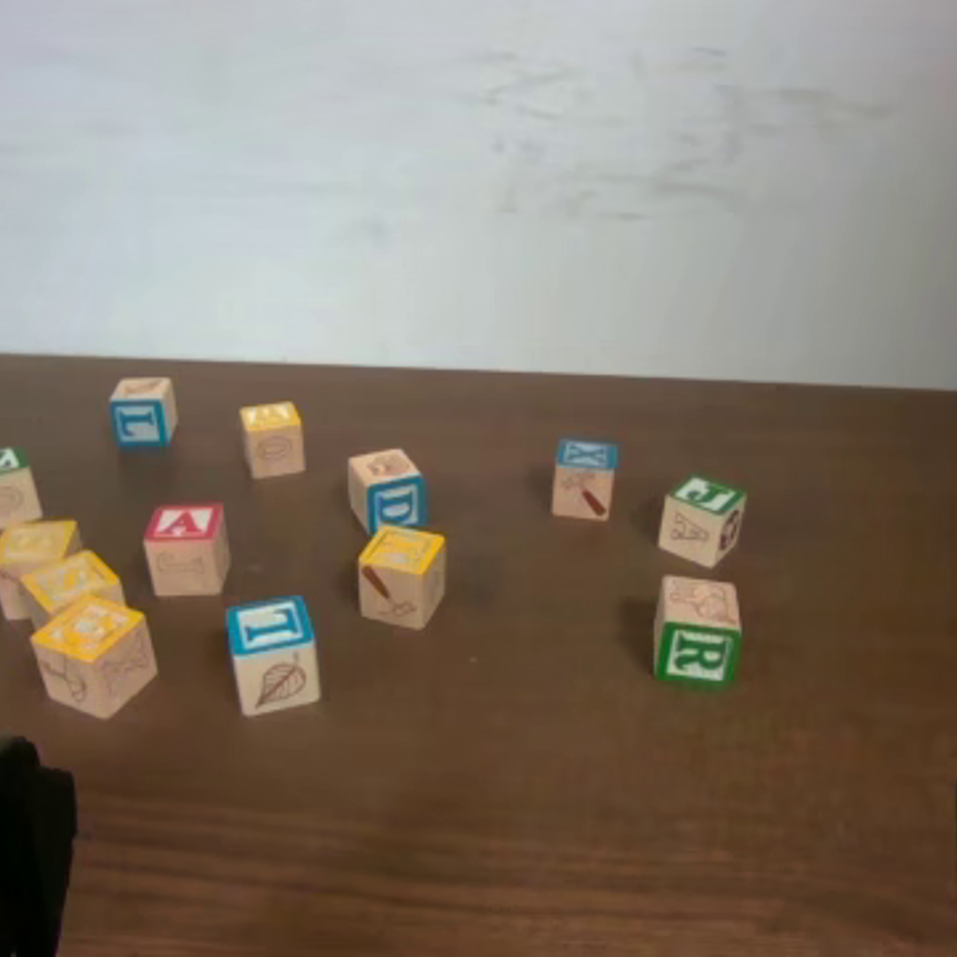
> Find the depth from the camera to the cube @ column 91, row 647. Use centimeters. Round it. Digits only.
32
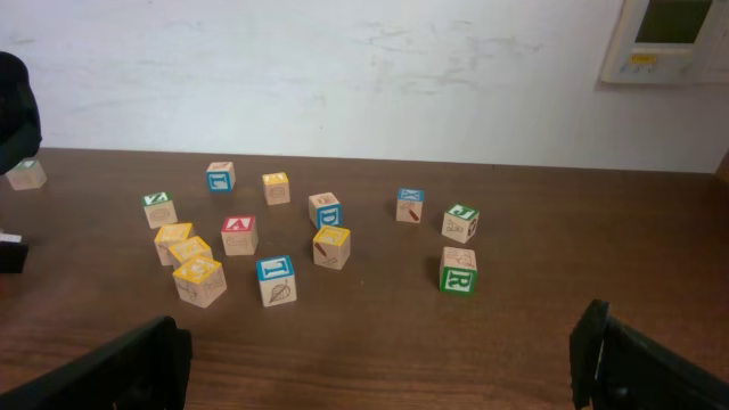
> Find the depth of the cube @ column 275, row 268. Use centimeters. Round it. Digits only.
33
